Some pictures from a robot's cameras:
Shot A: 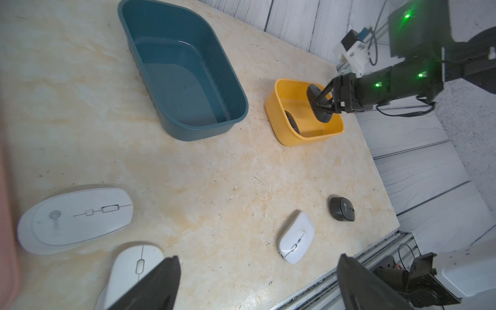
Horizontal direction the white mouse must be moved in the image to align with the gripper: left.
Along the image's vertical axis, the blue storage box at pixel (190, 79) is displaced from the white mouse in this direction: up.
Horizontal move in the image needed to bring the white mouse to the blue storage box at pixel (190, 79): left.
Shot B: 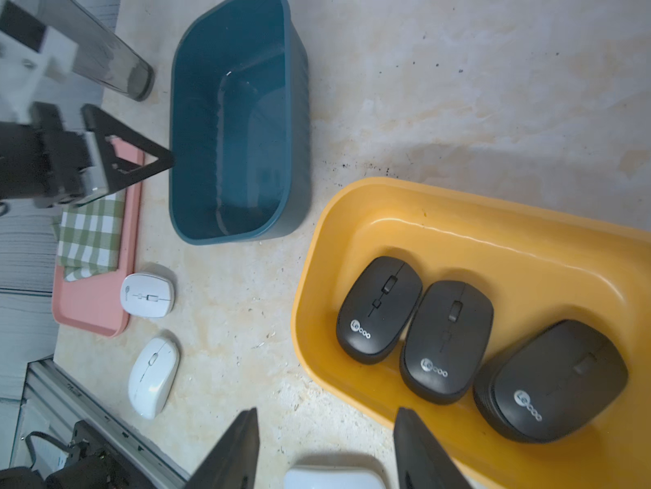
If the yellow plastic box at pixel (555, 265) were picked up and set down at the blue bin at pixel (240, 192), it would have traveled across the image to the left.
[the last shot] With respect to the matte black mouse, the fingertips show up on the left side of the frame.
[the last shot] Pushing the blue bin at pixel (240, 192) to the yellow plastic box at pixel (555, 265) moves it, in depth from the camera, closer
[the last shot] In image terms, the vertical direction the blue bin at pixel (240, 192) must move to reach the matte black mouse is down.
